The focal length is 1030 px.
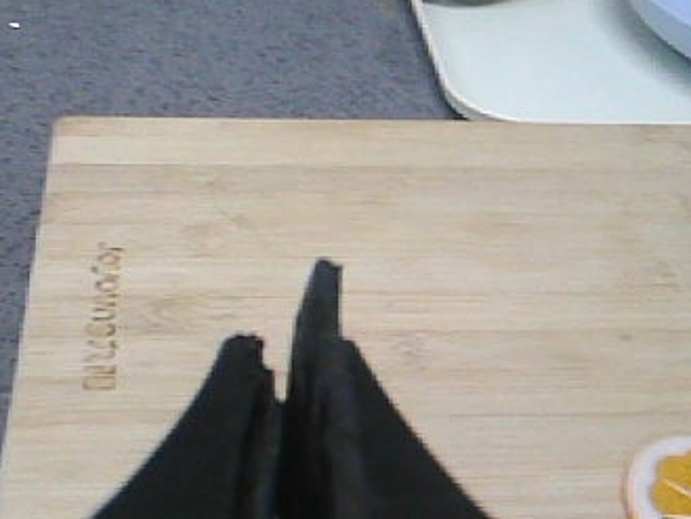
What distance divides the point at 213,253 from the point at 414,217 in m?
0.08

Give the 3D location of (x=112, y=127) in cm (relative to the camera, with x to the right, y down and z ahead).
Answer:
(-9.8, -5.6, 42.8)

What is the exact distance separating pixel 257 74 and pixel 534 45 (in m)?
0.15

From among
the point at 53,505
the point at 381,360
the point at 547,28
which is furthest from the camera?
the point at 547,28

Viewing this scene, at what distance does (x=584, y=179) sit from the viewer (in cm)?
43.6

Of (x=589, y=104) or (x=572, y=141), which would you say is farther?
(x=589, y=104)

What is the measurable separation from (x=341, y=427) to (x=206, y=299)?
0.868 ft

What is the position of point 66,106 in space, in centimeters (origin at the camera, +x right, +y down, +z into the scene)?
(-12.8, -7.0, 46.5)

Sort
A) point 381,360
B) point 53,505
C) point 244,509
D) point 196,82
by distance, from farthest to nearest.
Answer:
point 196,82, point 381,360, point 53,505, point 244,509

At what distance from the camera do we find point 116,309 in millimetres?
349

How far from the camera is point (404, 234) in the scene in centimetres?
39.6

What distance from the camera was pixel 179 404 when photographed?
1.058 ft

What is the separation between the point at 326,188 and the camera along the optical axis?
41.2cm

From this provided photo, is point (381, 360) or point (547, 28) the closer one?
point (381, 360)

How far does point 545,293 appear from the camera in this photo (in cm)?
38.0

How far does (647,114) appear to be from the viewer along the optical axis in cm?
50.5

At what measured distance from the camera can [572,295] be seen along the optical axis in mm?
380

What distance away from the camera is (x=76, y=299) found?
1.151 ft

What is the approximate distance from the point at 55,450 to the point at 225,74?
0.803ft

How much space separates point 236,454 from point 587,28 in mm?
516

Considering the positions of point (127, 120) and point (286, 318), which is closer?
point (286, 318)

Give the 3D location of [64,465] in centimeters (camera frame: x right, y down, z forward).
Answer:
(-8.1, 5.9, 30.0)

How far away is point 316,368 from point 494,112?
1.289ft
